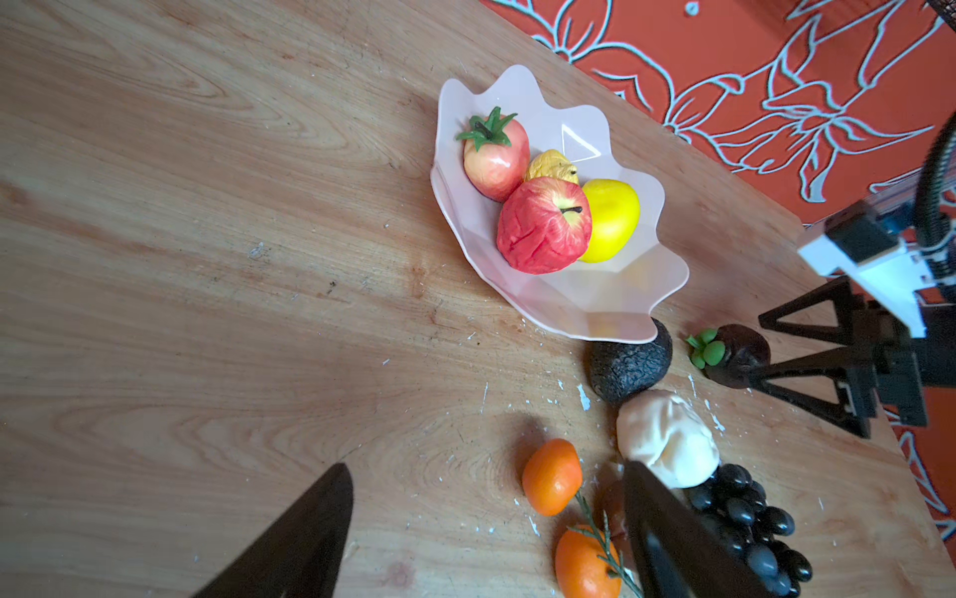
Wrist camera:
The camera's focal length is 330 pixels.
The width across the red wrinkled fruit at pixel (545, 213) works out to 7.1 centimeters.
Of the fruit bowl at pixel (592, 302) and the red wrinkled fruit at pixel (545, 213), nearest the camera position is the red wrinkled fruit.
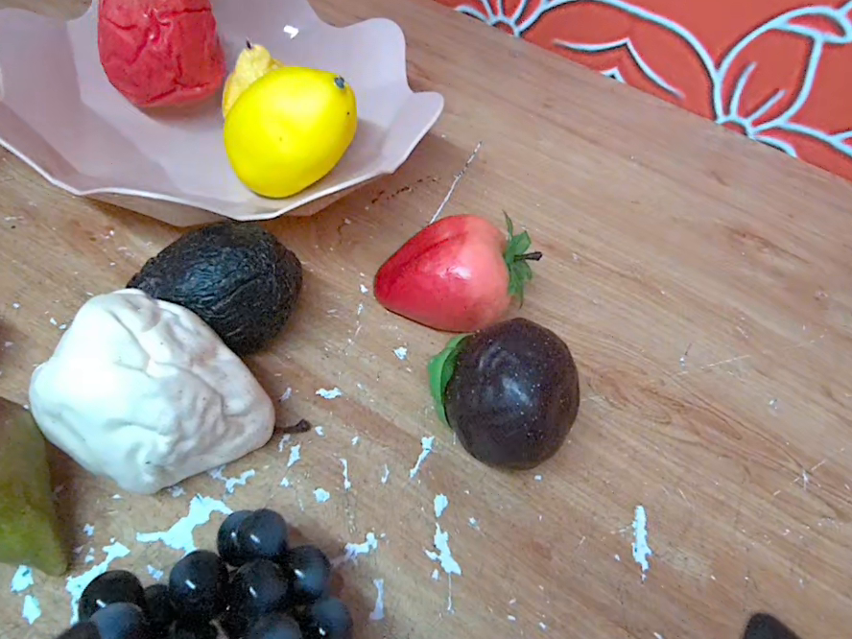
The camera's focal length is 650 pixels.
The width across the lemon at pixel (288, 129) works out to 8.0 centimeters.
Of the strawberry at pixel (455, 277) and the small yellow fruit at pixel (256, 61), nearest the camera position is the strawberry.
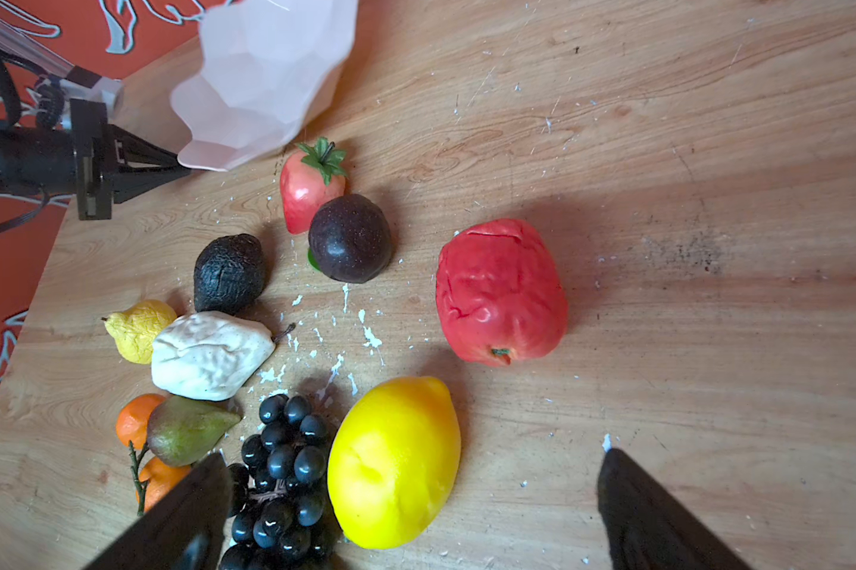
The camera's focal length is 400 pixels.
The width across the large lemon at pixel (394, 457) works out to 6.9 centimeters.
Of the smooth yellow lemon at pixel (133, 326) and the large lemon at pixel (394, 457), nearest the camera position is the large lemon.
